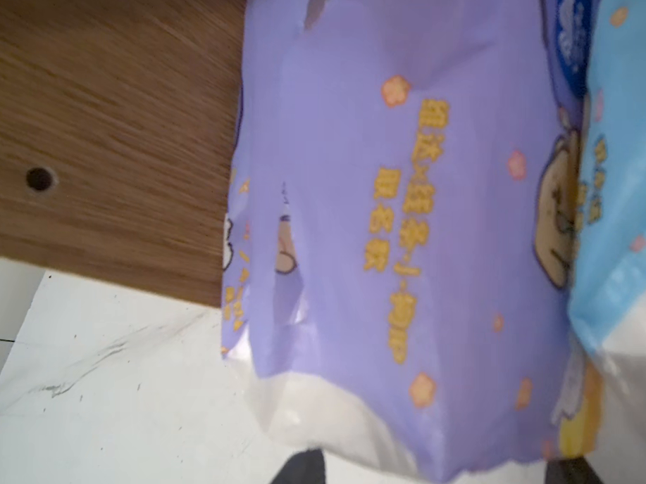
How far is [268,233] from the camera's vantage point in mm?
107

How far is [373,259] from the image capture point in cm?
9.0

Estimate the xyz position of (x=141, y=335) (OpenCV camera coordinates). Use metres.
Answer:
(-0.109, 0.054, 0.346)

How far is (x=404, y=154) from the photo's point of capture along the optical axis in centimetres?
8.6

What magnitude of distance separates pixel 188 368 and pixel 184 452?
1.59 inches

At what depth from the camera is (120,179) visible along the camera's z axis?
146 mm

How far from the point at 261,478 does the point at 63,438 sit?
0.228m

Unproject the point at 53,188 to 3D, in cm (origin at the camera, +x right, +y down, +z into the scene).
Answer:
(-6.4, -1.4, 13.7)

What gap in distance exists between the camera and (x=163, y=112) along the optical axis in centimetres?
14.9

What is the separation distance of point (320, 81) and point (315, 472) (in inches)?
2.78

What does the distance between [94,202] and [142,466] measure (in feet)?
0.639

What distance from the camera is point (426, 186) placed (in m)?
0.084

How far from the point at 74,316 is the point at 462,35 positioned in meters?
0.445

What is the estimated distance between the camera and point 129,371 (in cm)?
34.3

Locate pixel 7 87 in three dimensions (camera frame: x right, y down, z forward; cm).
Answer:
(-7.0, -3.4, 12.8)

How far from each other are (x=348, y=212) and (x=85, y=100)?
0.083 meters

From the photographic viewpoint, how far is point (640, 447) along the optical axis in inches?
4.16

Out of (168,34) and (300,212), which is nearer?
(300,212)

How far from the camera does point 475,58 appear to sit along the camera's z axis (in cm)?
7.9
